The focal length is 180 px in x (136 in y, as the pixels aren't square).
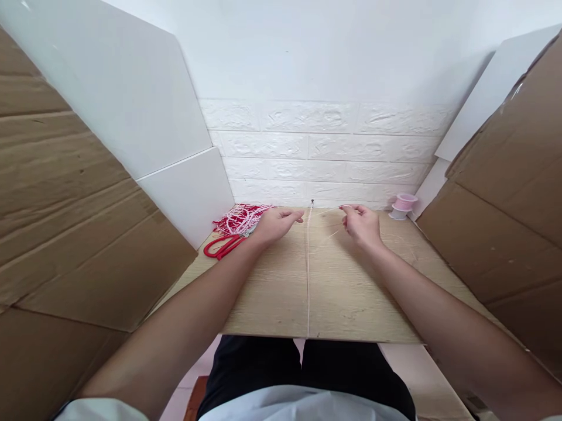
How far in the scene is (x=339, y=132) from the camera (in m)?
0.387

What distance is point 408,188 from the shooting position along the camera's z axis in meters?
0.463

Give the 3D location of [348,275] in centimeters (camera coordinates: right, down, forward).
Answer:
(13.1, 16.5, 33.7)

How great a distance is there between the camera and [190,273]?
371 millimetres

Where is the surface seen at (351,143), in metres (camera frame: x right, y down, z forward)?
(0.161, -0.200, 0.401)

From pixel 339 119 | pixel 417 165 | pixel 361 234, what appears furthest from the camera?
pixel 417 165

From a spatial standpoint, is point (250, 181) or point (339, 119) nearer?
point (339, 119)

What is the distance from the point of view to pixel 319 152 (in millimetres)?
429

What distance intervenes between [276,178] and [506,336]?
1.733ft

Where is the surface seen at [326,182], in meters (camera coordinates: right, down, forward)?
(0.126, -0.101, 0.487)

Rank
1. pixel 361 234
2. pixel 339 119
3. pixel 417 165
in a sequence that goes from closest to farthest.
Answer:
pixel 361 234, pixel 339 119, pixel 417 165

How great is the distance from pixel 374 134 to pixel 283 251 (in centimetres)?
39.2

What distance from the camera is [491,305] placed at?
25.4 cm

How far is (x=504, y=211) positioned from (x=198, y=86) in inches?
23.47

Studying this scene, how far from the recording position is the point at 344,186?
0.487m

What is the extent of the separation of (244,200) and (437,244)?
1.723ft

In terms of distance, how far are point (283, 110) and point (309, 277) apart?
436 mm

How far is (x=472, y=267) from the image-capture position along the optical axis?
0.286 meters

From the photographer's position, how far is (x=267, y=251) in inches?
16.18

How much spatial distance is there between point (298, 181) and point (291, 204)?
10.4cm

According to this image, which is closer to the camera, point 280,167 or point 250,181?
point 280,167

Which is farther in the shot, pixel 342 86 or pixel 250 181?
pixel 250 181

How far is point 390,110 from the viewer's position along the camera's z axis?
34.0 cm
